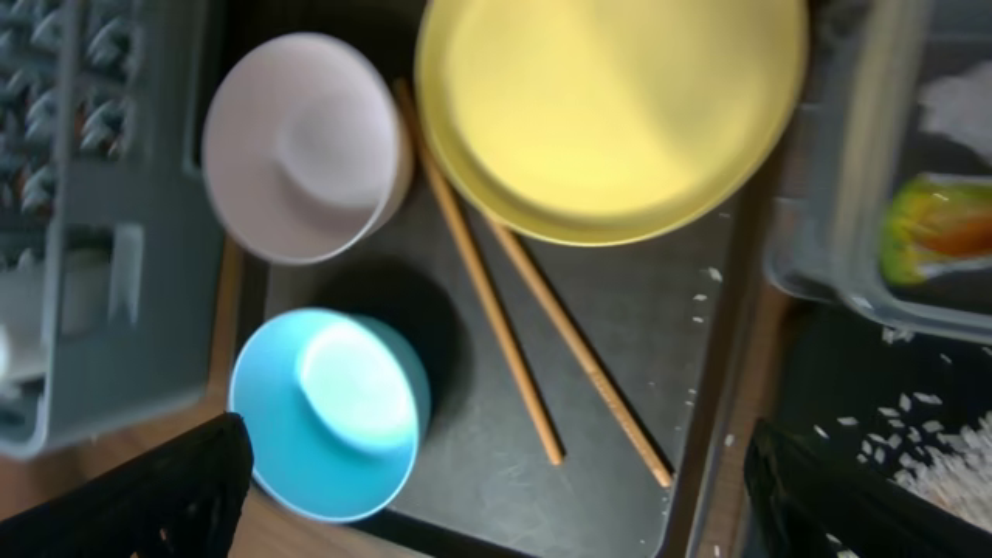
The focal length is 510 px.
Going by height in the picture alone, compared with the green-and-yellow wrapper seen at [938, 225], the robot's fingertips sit lower.
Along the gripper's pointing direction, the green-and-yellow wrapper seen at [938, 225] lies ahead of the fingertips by 14 centimeters.
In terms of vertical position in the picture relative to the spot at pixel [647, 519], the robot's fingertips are further up.
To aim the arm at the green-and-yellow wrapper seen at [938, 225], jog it 19 centimeters right and 0 centimeters up.
